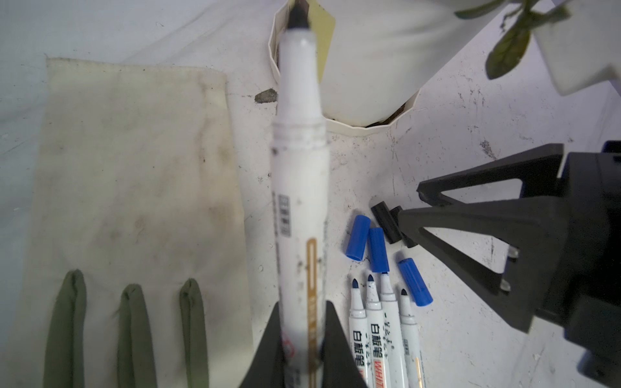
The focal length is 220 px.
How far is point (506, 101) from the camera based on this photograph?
0.953ft

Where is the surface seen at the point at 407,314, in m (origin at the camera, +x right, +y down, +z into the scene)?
(0.080, 0.091, 0.171)

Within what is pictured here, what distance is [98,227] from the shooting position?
143mm

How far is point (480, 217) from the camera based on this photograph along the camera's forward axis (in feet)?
0.36

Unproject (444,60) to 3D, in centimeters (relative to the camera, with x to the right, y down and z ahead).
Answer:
(9.6, -8.4, 15.0)

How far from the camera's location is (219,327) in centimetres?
13.9

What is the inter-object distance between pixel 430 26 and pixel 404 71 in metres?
0.03

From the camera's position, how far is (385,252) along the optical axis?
180mm

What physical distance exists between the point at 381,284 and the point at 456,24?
16.6 centimetres

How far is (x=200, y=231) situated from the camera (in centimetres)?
14.9

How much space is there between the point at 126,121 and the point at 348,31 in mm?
173

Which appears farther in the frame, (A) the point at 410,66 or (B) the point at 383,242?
(B) the point at 383,242

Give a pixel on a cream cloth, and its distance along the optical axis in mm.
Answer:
(135, 167), 159 mm

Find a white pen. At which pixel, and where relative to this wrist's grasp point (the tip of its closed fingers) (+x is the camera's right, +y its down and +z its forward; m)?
(300, 188), offset (0.000, -0.051, -0.050)

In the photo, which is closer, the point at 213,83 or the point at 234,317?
the point at 234,317

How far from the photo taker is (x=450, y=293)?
19.6 cm

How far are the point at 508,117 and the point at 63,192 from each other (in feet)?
1.50

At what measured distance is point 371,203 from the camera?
0.20m

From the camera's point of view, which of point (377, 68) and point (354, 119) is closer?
point (377, 68)
